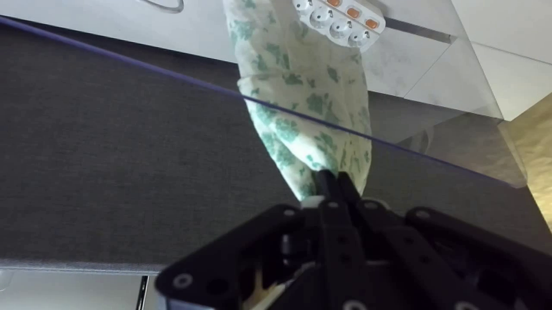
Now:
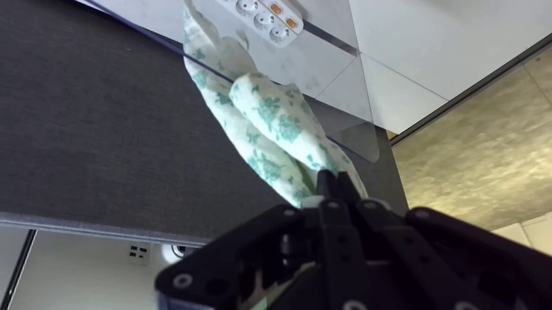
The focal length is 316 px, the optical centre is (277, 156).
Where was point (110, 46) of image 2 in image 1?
[192, 84]
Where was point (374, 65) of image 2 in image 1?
[474, 48]
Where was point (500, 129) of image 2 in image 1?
out of view
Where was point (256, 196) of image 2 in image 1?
hidden
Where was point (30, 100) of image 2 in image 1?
[132, 151]
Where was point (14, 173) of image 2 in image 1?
[128, 224]
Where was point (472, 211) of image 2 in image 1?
out of view
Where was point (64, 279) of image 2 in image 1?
out of view
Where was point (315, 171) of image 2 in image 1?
moved
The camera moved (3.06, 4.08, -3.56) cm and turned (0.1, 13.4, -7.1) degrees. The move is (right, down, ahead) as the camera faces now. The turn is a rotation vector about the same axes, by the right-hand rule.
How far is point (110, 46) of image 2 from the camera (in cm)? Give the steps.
Same point in image 1: (192, 84)
Lens distortion: small
Corrected for the turn = (192, 84) rotated by (-0.1, -13.4, 7.1) degrees = (117, 62)
Shift in y = 62 − 46 = 16 px
Pixels from centre = 62 − 156 = -94 px
Depth = (focal length × move down − pixels from centre × move ahead) / shift = (316 × 4.08 − (-94) × (-3.56)) / 16 = (1289.28 − 334.64) / 16 = 954.64 / 16 = 59.7 cm
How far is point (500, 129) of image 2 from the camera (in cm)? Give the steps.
Same point in image 1: out of view, so can't triangulate
Depth ≈ 222.2 cm
